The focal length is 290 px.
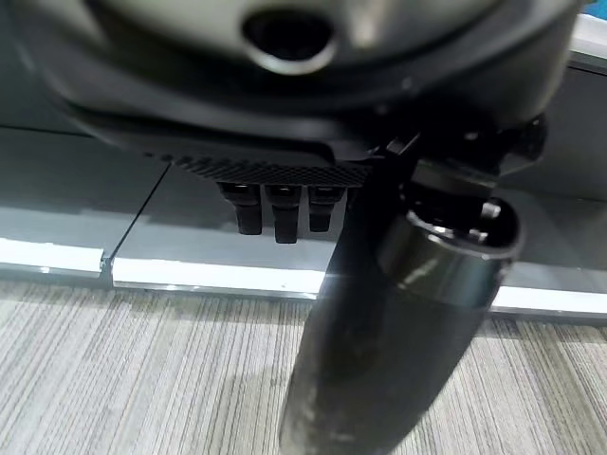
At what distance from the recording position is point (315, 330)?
88mm

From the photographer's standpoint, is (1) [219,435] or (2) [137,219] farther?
(2) [137,219]

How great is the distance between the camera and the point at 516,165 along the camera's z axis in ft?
0.220

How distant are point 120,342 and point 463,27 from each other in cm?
60.7

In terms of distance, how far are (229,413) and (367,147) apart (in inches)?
19.78

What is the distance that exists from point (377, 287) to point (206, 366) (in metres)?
0.506

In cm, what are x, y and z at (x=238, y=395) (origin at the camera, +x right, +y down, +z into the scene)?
(-12.4, 25.1, 46.4)

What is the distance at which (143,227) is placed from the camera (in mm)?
481

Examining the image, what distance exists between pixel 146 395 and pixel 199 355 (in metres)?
0.089

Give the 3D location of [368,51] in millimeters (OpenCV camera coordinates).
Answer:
(9, -31, 47)

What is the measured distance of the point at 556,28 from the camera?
0.046 meters

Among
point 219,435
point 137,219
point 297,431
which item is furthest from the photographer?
point 137,219

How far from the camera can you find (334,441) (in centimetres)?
8.9

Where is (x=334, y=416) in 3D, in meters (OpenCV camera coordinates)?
(0.005, 0.052, 0.085)

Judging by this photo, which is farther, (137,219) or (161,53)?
(137,219)

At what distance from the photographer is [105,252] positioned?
0.444m

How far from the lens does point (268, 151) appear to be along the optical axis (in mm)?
64

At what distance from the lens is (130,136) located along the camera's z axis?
61 mm

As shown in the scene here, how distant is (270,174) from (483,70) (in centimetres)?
5.3

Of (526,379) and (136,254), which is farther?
(526,379)

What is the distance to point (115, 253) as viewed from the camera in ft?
1.480

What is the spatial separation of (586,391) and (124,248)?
0.856 m

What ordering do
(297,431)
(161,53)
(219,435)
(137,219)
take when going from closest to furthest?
(161,53), (297,431), (219,435), (137,219)
